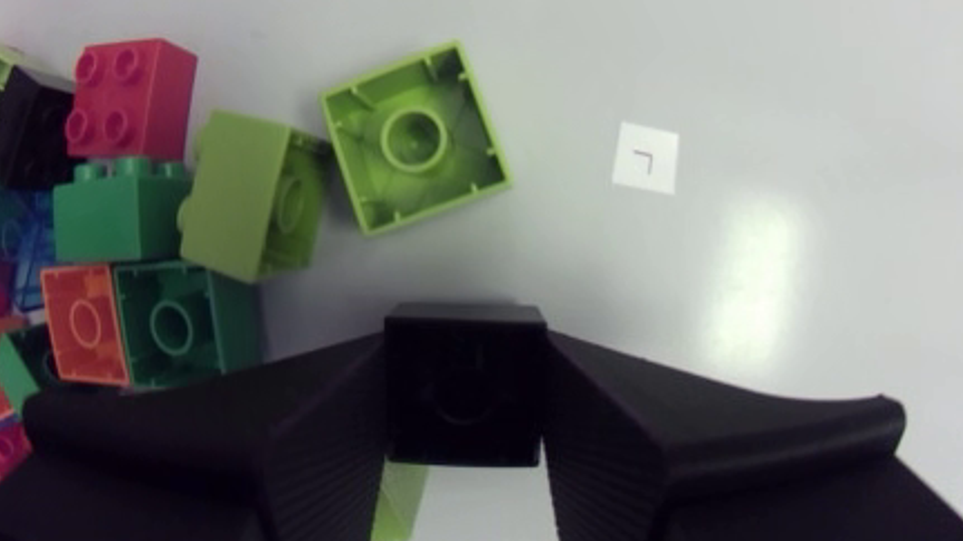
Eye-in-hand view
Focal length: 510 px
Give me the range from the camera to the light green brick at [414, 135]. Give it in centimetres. about 10.4 cm
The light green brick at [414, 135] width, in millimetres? about 31 mm
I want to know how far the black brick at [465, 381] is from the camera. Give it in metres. about 0.098 m
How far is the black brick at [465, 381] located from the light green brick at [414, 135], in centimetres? about 5.1 cm
